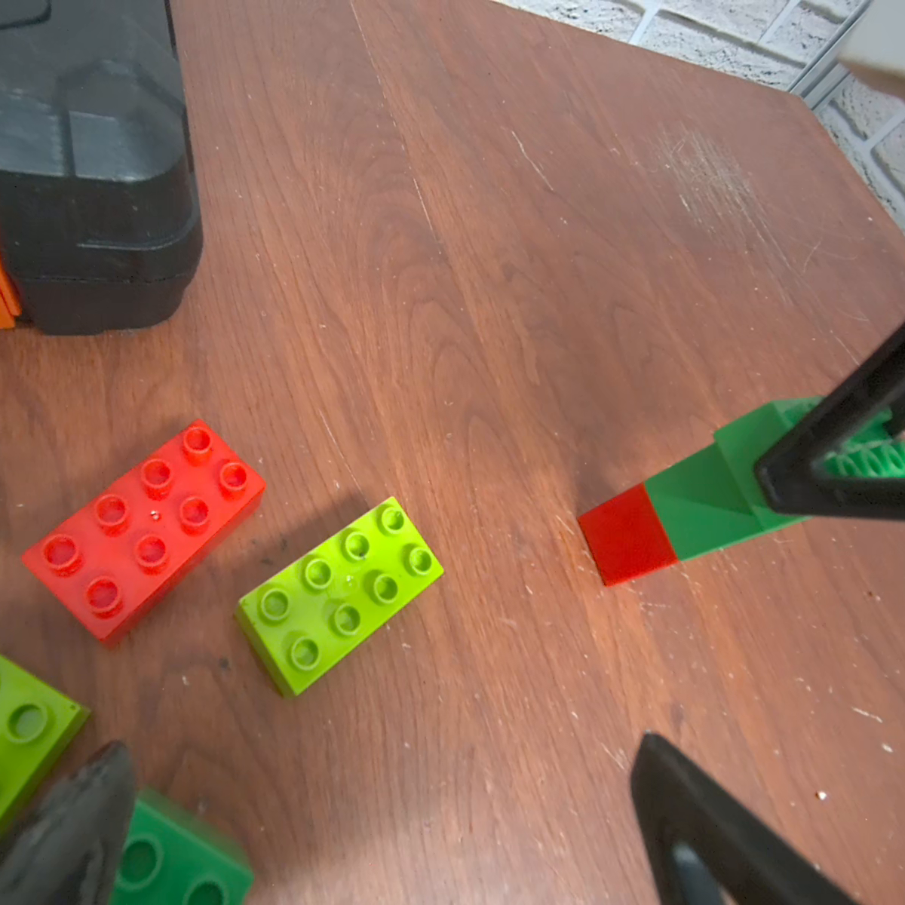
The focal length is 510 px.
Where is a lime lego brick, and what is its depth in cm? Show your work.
Pixel: (311, 614)
Endpoints: (258, 654), (423, 541)
Apparent size = sqrt((423 - 258)^2 + (654 - 541)^2) = 200 px
Actual size: about 6.4 cm
Distance = focal length * actual size / apparent size = 510 * 6.4 / 200 = 16.3 cm
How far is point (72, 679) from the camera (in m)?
0.148
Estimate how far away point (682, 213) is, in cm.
38.3
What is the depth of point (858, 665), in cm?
25.4
